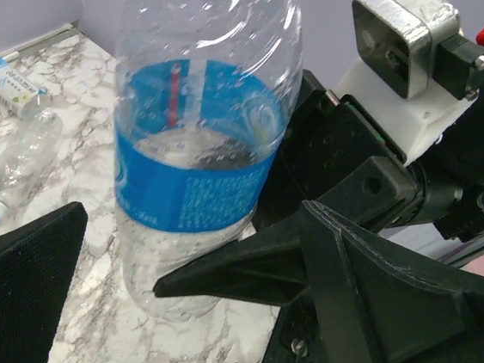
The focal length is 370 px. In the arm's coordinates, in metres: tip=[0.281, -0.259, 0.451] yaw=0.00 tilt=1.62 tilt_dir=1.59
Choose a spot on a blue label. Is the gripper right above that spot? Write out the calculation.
Blue label: at (183, 200)
Going straight down, the gripper lands at: (190, 209)
Gap right in the picture ~ -0.010 m
Gap up in the picture ~ -0.013 m, ignoring height (the point only appears above the landing spot because of the viewpoint)
Picture right, in the arm's axes = (cos(yaw), sin(yaw)) = (cos(0.00), sin(0.00)) = (1.000, 0.000)
Picture up, in the arm's axes = (-sin(yaw), cos(yaw)) = (0.000, 1.000)
Move = gap right * picture right + gap up * picture up = -0.010 * (1.000, 0.000) + (-0.013) * (0.000, 1.000) = (-0.010, -0.013) m
Goal = tip + move = (0.281, -0.259) + (-0.010, -0.013) = (0.271, -0.272) m
Length of the move = sqrt((-0.010)**2 + (-0.013)**2) = 0.016 m
Lined up (within 0.02 m)? 0.016 < 0.02, so yes
